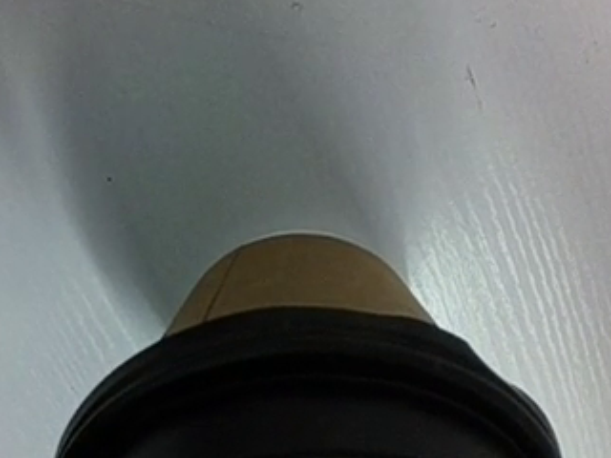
Q1. Depth estimate for point (543, 291), please. Give it in centimeters. Reply in plain English.
A1. In camera coordinates, point (543, 291) has a depth of 18.0 centimeters.

Q2. Report the point-to-point distance between point (422, 35) and point (543, 291). Give it in centimeters. Reply in plain English.
A2. The distance separating point (422, 35) and point (543, 291) is roughly 8.0 centimeters.

Q3. Now determine: point (550, 334) or point (512, 439), which is farther from the camera? Reply in plain English.
A3. Between point (512, 439) and point (550, 334), the one that lies farther from the camera is point (550, 334).

Q4. Please report the distance between the lens and point (422, 35). Give it in centimeters. Reply in plain English.
A4. Relative to the camera, point (422, 35) sits at a depth of 15.8 centimeters.

Q5. What's the as-the-crow-flies distance from point (512, 439) to point (172, 266) in centimeters? Reply in plain English.
A5. distance from point (512, 439) to point (172, 266) is roughly 11.3 centimeters

Q6. Are the camera and point (323, 20) separated by more than 7.1 centimeters? Yes or no?
A6. yes

